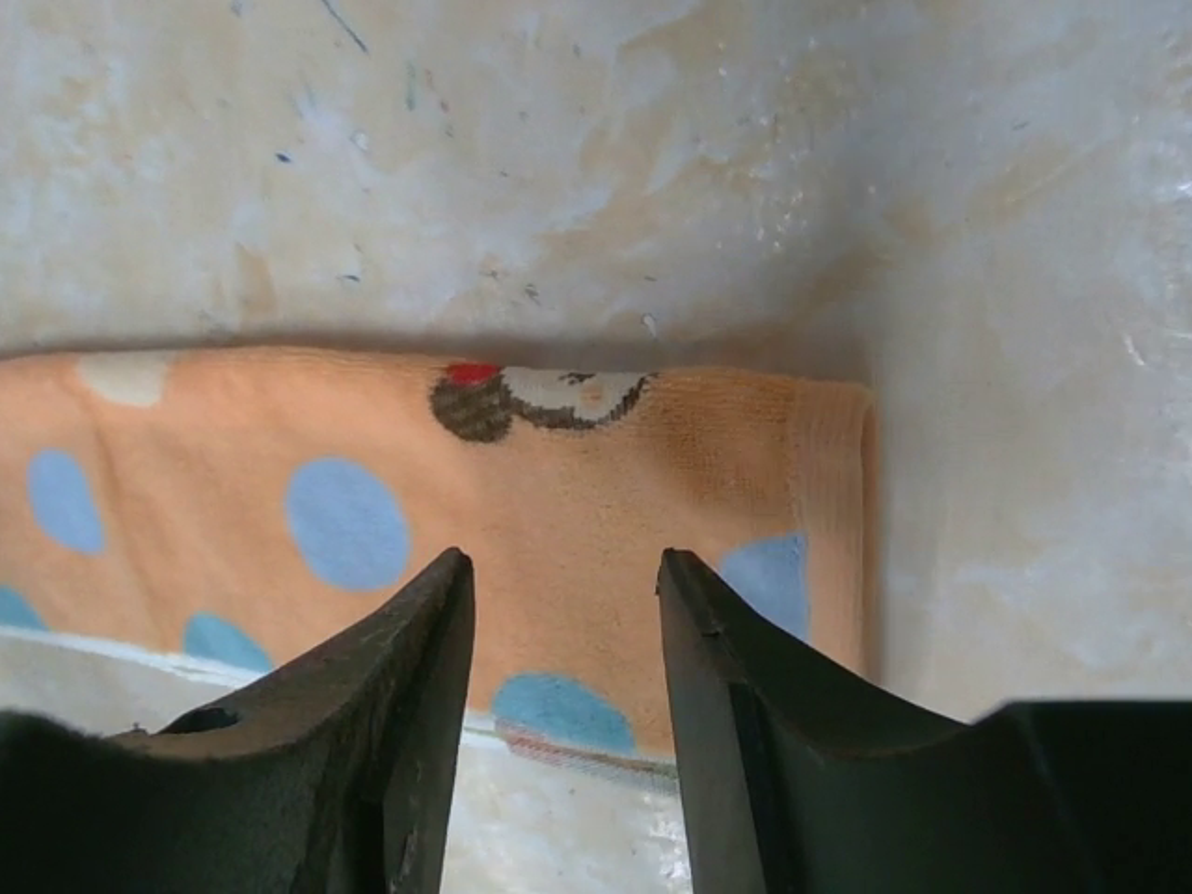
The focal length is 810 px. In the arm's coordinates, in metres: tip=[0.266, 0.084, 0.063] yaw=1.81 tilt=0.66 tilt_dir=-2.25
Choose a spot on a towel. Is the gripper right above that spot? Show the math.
Towel: at (166, 501)
Going straight down, the gripper lands at: (647, 488)
Error right in the image: about -0.177 m
Error up in the image: about -0.040 m
Image right, in the arm's axes = (cos(yaw), sin(yaw)) = (cos(1.81), sin(1.81)) = (-0.237, 0.972)
Image up, in the arm's axes = (-sin(yaw), cos(yaw)) = (-0.972, -0.237)
Move = error right * image right + error up * image up = -0.177 * (-0.237, 0.972) + (-0.040) * (-0.972, -0.237) = (0.081, -0.163) m
Goal = tip + move = (0.266, 0.084) + (0.081, -0.163) = (0.347, -0.079) m
Length of the move = sqrt(0.081^2 + (-0.163)^2) = 0.182 m
Lined up (within 0.02 m)? 0.182 >= 0.02, so no
